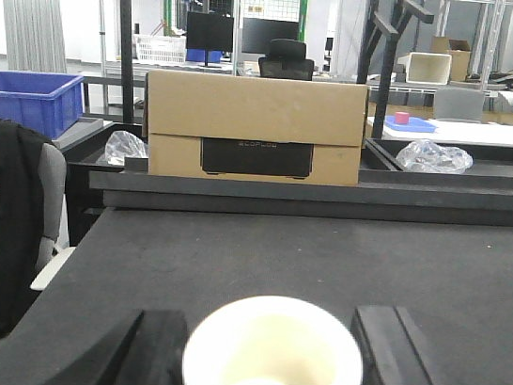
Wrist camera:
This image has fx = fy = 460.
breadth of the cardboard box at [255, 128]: 21.1 cm.
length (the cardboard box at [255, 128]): 45.4 cm.
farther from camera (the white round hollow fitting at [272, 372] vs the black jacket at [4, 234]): The black jacket.
